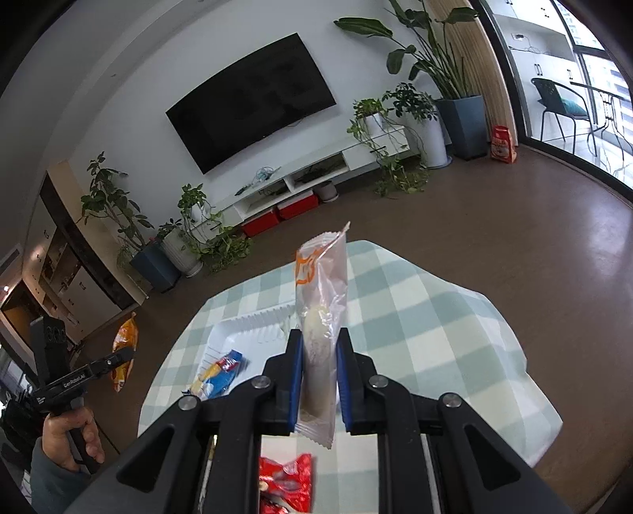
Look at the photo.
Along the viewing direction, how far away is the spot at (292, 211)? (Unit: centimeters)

208.5 centimeters

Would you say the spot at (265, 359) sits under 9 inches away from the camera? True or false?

false

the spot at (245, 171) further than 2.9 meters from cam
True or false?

false

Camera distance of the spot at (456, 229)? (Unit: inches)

44.4 inches

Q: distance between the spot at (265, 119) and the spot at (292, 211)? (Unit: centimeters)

87.0 centimeters

